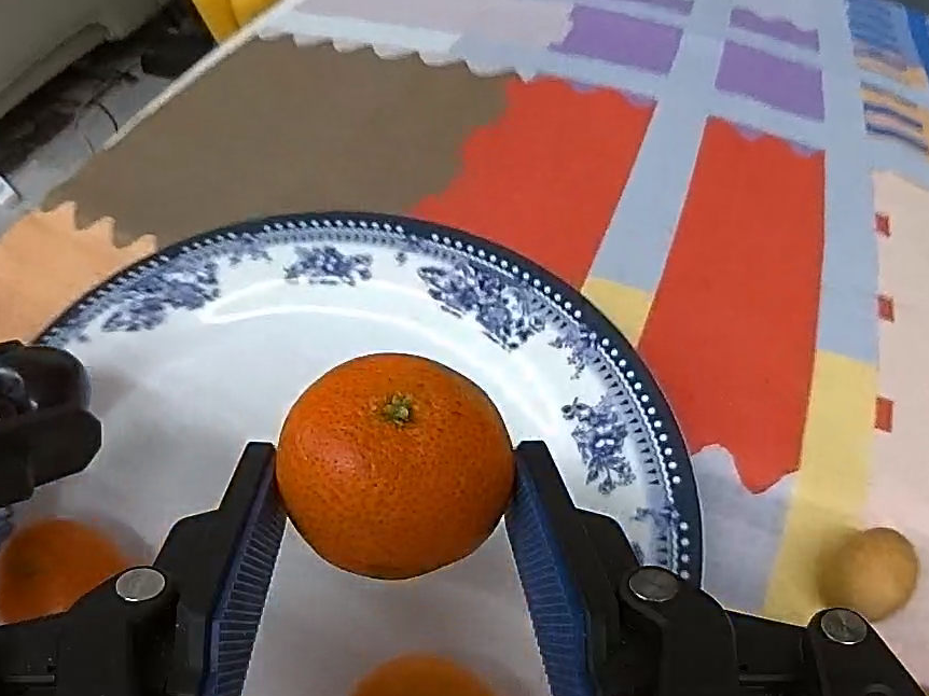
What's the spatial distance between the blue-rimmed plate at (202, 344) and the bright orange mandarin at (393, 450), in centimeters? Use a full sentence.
The segment joining the blue-rimmed plate at (202, 344) and the bright orange mandarin at (393, 450) has a length of 12.9 cm.
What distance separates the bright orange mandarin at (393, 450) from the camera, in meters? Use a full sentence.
Relative to the camera, the bright orange mandarin at (393, 450) sits at a depth of 0.101 m.
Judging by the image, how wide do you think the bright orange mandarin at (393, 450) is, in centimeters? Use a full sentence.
The bright orange mandarin at (393, 450) has a width of 3.9 cm.
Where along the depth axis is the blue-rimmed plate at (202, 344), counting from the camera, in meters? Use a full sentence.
Seen from the camera, the blue-rimmed plate at (202, 344) lies at a depth of 0.213 m.
